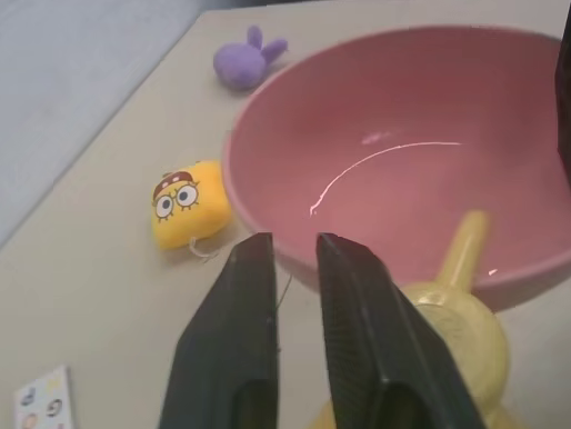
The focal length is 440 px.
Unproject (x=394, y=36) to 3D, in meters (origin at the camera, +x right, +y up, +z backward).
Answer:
(0.051, 0.084, -0.208)

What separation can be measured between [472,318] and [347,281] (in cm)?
4.0

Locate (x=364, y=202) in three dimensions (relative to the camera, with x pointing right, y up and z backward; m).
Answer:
(0.036, 0.005, -0.205)

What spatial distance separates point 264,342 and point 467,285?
2.92 inches

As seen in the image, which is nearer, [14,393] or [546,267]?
[546,267]

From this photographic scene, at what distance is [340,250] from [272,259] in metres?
0.013

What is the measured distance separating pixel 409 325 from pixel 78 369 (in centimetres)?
34.5

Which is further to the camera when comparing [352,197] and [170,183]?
[170,183]

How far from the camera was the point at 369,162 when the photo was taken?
0.220 metres

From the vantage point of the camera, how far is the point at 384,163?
21.7 cm

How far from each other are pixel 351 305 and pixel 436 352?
0.046ft

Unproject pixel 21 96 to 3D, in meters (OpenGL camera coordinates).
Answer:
(-0.323, 0.145, -0.521)

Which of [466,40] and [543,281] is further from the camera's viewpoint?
[466,40]

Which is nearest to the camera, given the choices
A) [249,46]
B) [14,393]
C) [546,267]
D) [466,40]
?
[546,267]

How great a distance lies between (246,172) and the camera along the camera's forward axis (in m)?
0.184

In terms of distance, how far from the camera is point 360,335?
0.064 meters

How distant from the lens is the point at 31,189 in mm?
549

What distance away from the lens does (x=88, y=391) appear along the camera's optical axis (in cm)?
32.2

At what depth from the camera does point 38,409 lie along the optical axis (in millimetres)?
319

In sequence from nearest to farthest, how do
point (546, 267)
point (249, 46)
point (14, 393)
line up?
1. point (546, 267)
2. point (14, 393)
3. point (249, 46)

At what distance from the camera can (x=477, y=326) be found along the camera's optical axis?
97 millimetres

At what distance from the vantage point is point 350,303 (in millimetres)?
71

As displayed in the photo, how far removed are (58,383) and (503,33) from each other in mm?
368
